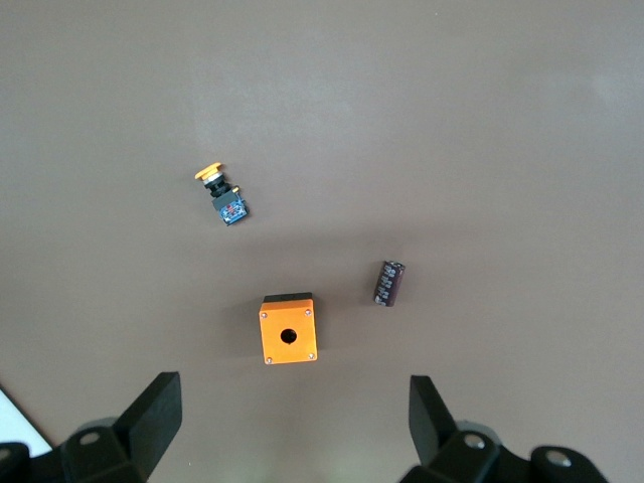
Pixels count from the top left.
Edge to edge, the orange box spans 7.2 cm.
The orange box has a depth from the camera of 51.9 cm.
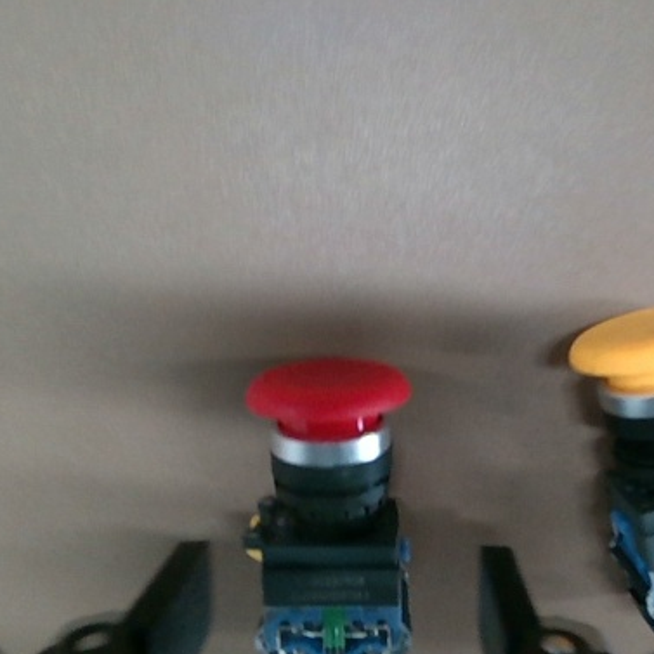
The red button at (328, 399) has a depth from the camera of 15.4 cm.
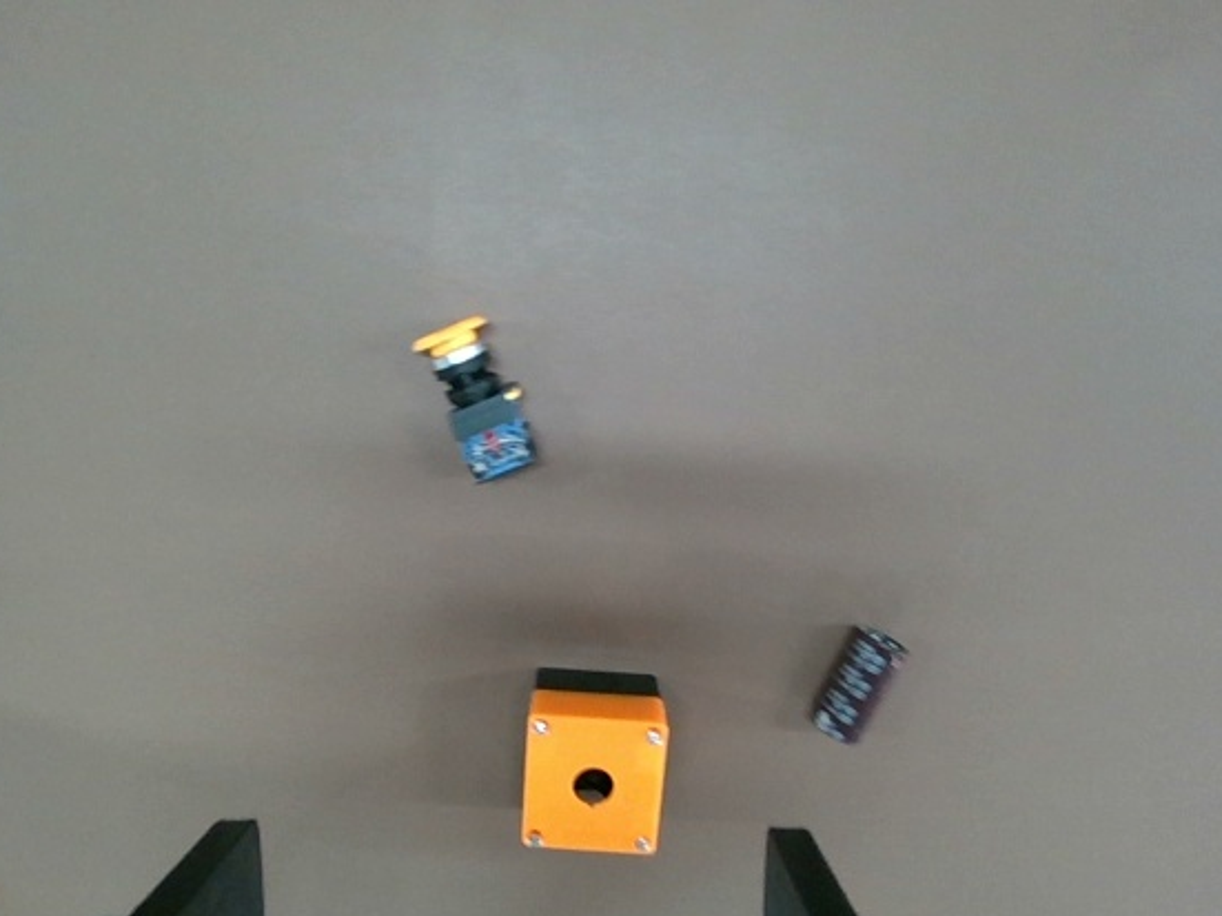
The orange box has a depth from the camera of 44.6 cm.
